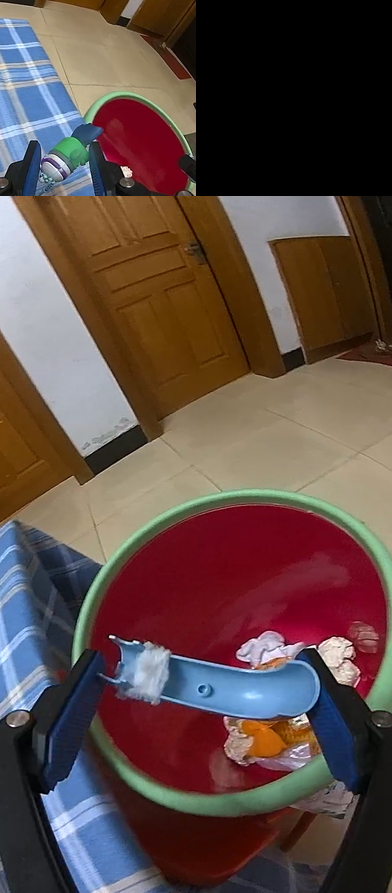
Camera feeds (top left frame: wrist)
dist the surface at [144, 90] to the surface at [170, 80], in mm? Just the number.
563

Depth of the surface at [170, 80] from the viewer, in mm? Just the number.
1918

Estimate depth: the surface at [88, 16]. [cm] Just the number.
197.8

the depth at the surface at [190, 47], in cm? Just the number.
244.0

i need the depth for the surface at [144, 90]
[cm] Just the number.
152.2

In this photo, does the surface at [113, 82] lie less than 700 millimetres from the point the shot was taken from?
No

